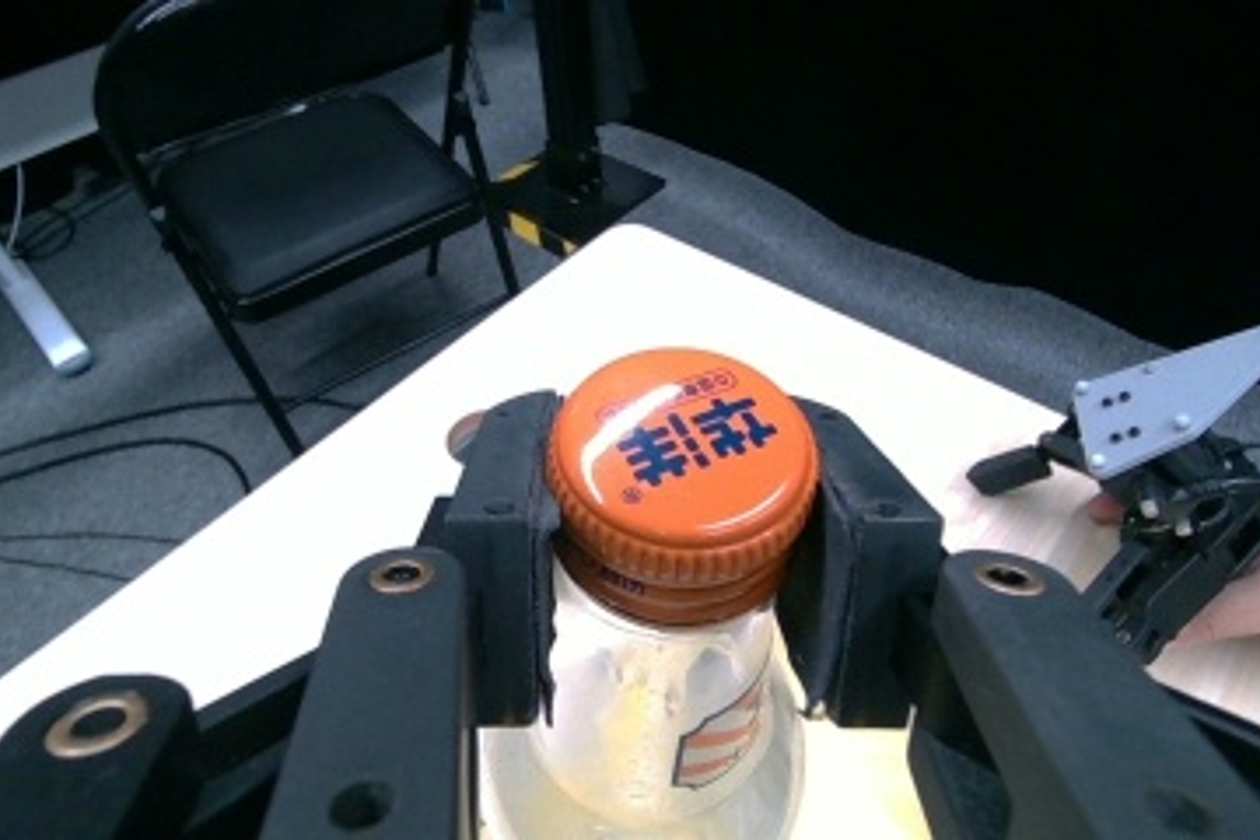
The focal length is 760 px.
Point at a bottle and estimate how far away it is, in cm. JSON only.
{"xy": [663, 757], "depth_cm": 9.7}
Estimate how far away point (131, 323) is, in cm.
161.5
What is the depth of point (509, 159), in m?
1.966
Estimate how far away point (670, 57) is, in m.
1.550
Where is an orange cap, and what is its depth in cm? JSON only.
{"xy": [684, 460], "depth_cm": 8.4}
